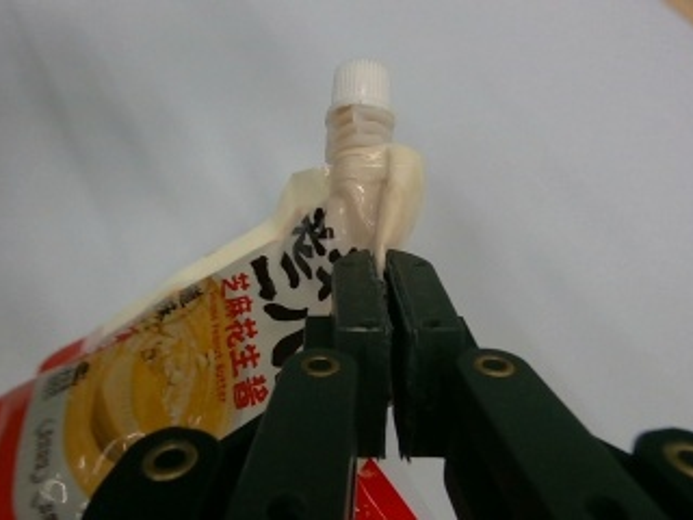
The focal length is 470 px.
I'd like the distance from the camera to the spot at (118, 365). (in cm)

13

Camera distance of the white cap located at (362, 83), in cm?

12

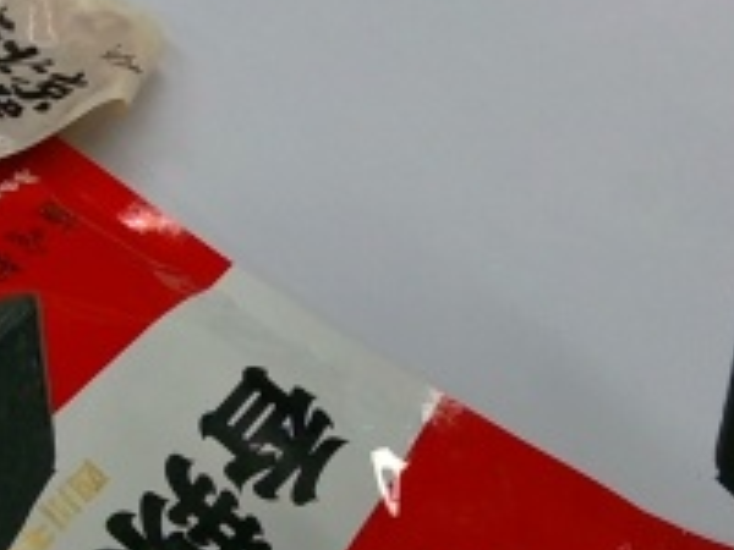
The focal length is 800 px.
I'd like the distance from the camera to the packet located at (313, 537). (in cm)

15

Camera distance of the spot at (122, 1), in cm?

23

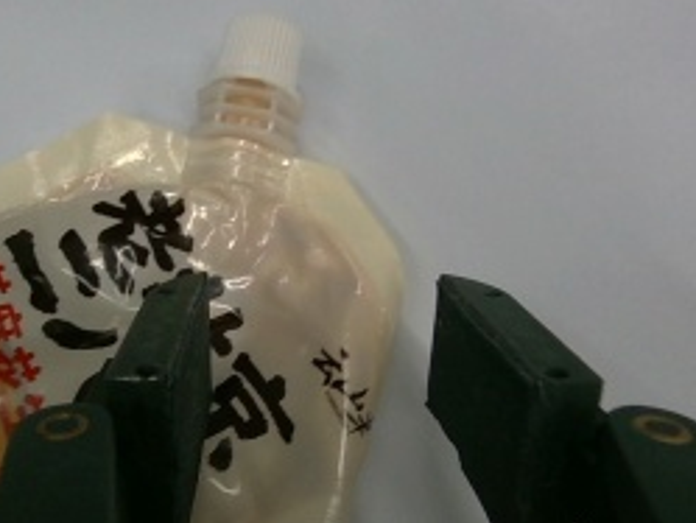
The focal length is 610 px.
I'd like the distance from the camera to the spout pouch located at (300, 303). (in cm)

11

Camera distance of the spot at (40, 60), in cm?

13

